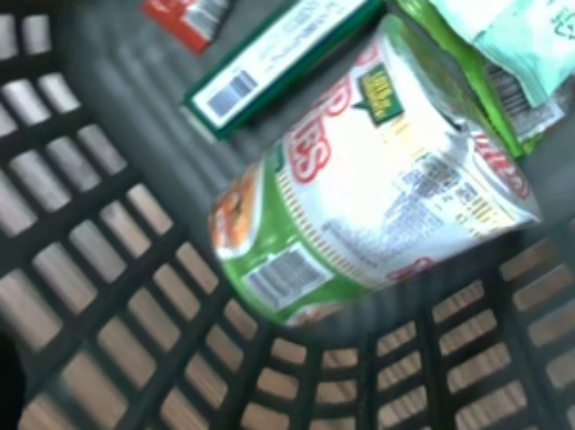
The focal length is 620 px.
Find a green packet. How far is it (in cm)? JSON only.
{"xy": [317, 21], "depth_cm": 24.8}
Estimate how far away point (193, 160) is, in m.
0.302
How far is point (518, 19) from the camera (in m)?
0.220
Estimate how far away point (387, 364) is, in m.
0.270
